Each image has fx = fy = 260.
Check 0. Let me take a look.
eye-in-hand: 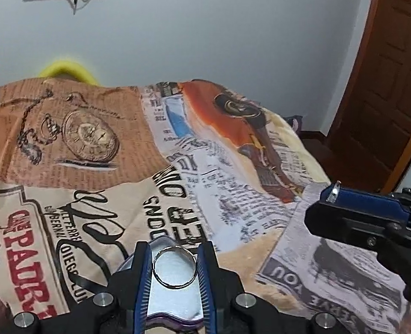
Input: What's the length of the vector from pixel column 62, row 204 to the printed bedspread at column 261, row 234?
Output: 31.1cm.
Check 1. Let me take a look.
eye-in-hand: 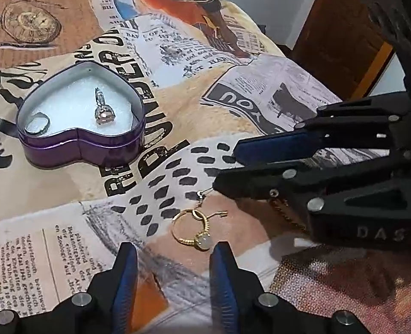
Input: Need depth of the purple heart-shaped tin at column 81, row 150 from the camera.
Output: 18.0cm.
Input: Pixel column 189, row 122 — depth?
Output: 20.6cm.
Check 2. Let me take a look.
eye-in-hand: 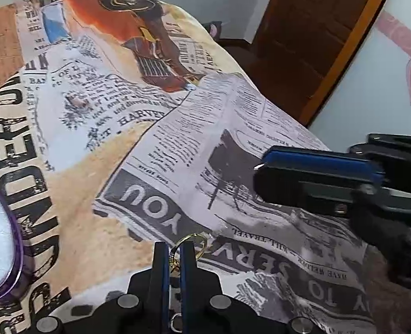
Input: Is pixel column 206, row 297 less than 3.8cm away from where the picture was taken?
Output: Nope.
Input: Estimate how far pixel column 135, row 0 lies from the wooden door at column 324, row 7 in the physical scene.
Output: 154.1cm.
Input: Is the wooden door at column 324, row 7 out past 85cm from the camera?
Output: Yep.
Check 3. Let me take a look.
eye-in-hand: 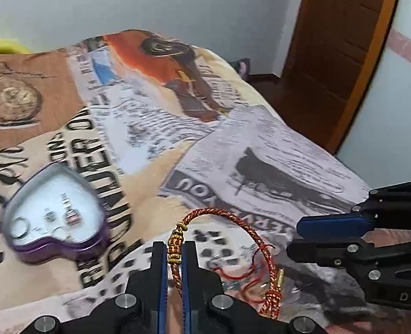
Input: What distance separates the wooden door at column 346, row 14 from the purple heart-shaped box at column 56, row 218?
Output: 207.9cm.
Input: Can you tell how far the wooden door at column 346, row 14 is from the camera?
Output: 147.3cm.
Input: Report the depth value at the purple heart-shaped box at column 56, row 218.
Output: 20.5cm.
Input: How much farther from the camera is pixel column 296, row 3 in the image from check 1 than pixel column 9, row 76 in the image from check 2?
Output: 147.0cm.
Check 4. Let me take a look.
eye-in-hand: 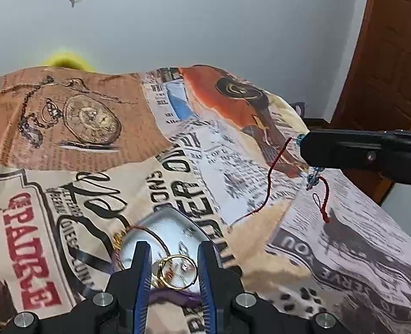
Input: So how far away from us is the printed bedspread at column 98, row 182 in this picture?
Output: 35.7cm.
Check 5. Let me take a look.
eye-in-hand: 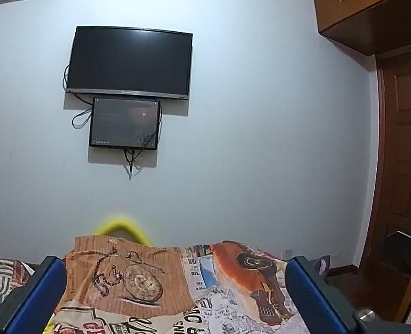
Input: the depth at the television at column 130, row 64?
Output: 142.6cm.
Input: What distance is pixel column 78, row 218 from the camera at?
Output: 146.1cm.
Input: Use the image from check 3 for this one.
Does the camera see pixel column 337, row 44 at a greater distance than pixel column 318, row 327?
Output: Yep.
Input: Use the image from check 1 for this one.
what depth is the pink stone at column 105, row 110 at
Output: 19.0cm.
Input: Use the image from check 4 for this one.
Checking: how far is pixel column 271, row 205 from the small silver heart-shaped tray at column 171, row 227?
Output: 12.9cm.
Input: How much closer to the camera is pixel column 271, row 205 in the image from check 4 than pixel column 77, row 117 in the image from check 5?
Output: 111.5cm.
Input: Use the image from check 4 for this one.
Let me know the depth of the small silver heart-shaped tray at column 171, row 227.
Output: 25.8cm.
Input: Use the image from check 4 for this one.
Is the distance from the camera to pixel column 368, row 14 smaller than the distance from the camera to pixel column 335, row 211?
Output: Nope.
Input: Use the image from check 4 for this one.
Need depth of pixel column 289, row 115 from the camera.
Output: 72.4cm.
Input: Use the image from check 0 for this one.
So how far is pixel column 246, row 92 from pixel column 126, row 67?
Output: 81.3cm.
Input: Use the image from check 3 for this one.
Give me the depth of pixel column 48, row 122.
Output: 44.3cm.
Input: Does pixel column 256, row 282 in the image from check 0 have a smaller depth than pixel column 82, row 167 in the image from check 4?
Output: Yep.
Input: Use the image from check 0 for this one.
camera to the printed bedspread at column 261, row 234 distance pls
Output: 32.3cm.
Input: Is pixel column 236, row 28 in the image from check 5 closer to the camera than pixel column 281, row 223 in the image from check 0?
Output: Nope.
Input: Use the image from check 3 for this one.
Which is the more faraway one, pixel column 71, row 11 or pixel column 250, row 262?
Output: Pixel column 71, row 11.
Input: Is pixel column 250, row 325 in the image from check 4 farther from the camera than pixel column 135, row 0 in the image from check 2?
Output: Nope.
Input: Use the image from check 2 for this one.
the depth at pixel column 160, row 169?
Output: 18.3cm.
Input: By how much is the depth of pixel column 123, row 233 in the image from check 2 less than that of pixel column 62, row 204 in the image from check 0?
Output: 24.2cm.
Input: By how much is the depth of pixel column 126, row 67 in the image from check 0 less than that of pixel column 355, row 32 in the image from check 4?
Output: 44.7cm.
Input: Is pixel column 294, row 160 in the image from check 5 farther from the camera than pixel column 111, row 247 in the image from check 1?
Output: Yep.
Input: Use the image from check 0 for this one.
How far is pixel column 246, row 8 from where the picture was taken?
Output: 133.8cm.
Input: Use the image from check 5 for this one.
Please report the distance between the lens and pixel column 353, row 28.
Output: 161.5cm.
